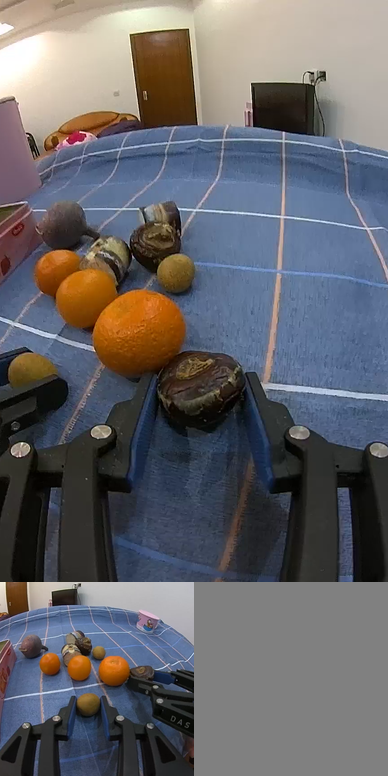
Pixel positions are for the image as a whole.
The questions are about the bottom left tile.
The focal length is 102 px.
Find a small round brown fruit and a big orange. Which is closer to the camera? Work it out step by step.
Small round brown fruit: pixel (88, 707), depth: about 10.2 cm
Big orange: pixel (113, 670), depth: about 13.1 cm
Depths: 10.2 < 13.1
Closer: small round brown fruit
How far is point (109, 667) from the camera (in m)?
0.135
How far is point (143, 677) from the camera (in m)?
0.130
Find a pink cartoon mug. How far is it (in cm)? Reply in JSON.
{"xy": [148, 624], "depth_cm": 33.8}
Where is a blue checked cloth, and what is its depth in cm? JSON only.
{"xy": [149, 646], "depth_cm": 25.0}
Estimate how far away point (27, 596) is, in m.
2.623
